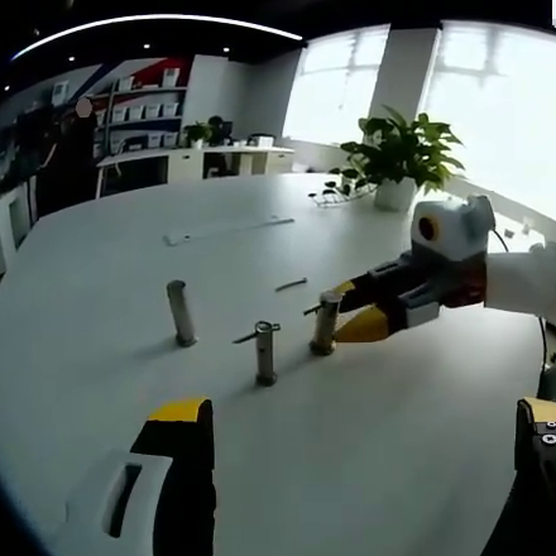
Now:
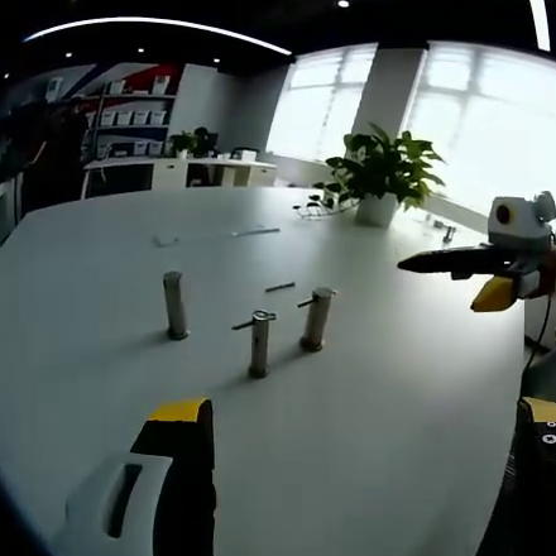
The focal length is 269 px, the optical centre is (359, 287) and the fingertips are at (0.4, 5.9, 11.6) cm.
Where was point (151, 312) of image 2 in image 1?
[159, 318]
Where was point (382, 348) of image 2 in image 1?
[395, 349]
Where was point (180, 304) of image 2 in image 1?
[186, 311]
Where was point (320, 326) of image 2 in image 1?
[329, 330]
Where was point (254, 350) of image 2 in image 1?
[260, 360]
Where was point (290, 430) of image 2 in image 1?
[295, 439]
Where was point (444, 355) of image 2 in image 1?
[459, 356]
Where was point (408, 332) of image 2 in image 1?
[424, 331]
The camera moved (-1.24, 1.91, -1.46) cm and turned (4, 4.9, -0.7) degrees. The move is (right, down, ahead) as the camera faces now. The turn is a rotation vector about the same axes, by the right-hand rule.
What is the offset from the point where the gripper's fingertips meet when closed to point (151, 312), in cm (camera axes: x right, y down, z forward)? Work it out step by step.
Match in image 1: (159, 318)
Lens distortion: too large to triangulate
Depth by eye ≈ 23.4 cm
Right of the camera ≈ -23.4 cm
Down from the camera ≈ 2.8 cm
Offset = (right, down, depth) - fingertips = (-23.4, 2.8, 23.4) - (0.4, 5.9, 11.6) = (-23.8, -3.1, 11.8) cm
Between the fingers? no
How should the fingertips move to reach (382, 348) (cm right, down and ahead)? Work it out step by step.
Match in image 1: (395, 349)
Lens distortion: small
With the camera's turn undone = (395, 349) rotated by (-4, -4.9, 0.7) degrees = (371, 369)
Shift in y = 369 - 348 = 21 px
Pixels from centre = 369 - 287 = 82 px
Depth = (focal length * move down - pixels from centre * move ahead) / shift = (269 * 1.91 - 82 * (-1.46)) / 21 = (513.79 - (-119.72)) / 21 = 633.51 / 21 = 30.2 cm
Right of the camera = (x - centre x) * depth / focal length = (382 - 359) * 30.2 / 269 = 2.6 cm
Down from the camera = (y - centre y) * depth / focal length = (348 - 287) * 30.2 / 269 = 6.8 cm
Offset = (right, down, depth) - fingertips = (2.6, 6.8, 30.2) - (0.4, 5.9, 11.6) = (2.2, 0.9, 18.6) cm
Between the fingers? no
